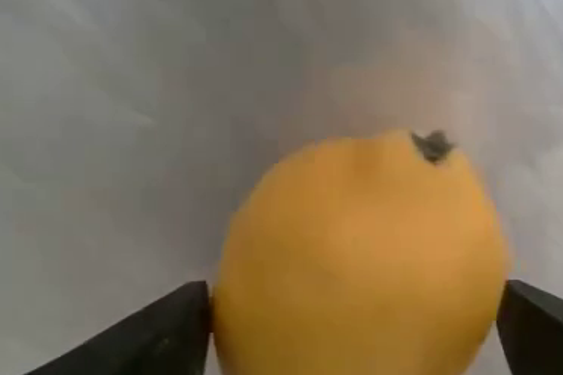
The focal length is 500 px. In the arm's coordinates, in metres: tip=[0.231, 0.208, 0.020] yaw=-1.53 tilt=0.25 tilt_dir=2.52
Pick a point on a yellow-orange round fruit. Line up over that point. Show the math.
Yellow-orange round fruit: at (357, 294)
Spot straight below the gripper: (356, 305)
Offset right in the picture ~ 0.001 m
Offset up in the picture ~ 0.015 m
Picture right, in the arm's axes = (cos(yaw), sin(yaw)) = (cos(-1.53), sin(-1.53)) = (0.041, -0.999)
Picture up, in the arm's axes = (-sin(yaw), cos(yaw)) = (0.999, 0.041)
Move = offset right * picture right + offset up * picture up = 0.001 * (0.041, -0.999) + 0.015 * (0.999, 0.041) = (0.015, 0.000) m
Target = tip + move = (0.231, 0.208) + (0.015, 0.000) = (0.246, 0.208) m
Distance to move = sqrt(0.015**2 + 0.000**2) = 0.015 m
Lined up to begin with (within 0.02 m)? 0.015 < 0.02, so yes
